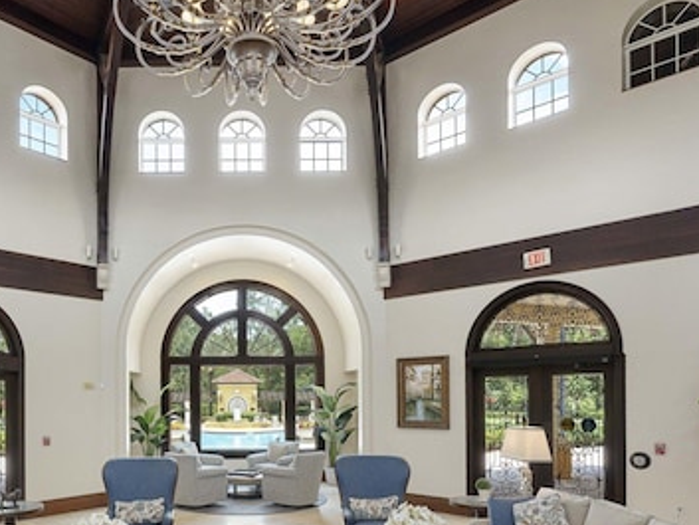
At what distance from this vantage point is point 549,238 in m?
9.77

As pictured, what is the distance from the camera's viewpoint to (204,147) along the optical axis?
11.2 metres

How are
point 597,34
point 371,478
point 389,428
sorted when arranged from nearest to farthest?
point 371,478, point 597,34, point 389,428

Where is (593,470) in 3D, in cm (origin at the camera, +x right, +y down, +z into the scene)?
(282, 245, 945)

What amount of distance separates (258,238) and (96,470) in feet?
13.6

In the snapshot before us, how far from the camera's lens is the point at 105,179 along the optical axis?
10651 millimetres

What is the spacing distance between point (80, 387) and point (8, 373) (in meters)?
1.14

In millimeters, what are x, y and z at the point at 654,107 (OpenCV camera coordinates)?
(3341, -1723, 8940)

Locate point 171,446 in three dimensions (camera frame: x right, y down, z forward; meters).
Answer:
(-3.10, 3.20, 12.89)

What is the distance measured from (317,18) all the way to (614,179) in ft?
14.3

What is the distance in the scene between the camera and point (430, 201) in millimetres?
10989

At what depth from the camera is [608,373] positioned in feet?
30.5

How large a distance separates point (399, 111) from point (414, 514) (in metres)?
6.90

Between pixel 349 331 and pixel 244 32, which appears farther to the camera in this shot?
pixel 349 331

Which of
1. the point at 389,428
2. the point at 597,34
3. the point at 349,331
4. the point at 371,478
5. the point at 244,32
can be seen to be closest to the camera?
the point at 244,32

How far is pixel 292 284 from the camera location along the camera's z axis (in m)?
14.1

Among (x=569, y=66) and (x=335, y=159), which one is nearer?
(x=569, y=66)

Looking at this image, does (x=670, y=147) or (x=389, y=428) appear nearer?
(x=670, y=147)

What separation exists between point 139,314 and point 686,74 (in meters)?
8.40

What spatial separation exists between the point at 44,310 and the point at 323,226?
4.22m

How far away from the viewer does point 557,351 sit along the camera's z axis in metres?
9.71

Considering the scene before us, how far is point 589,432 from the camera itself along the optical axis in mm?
9515

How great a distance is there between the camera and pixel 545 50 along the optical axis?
396 inches
